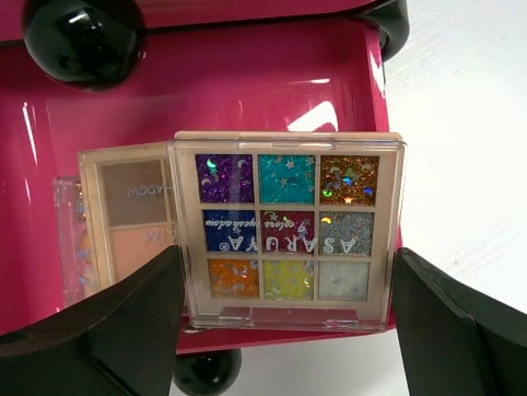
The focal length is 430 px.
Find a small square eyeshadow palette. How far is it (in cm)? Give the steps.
Pixel: (288, 216)
Endpoints: (178, 229), (396, 232)
Size in pixels = √((396 − 178)² + (232 − 229)²) = 218 px
Actual size ≈ 6.9 cm
Distance from the camera = focal length × actual size ÷ size in pixels = 430 × 6.9 ÷ 218 = 13.6 cm
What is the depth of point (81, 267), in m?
0.193
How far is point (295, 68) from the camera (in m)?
0.190
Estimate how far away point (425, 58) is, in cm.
26.5
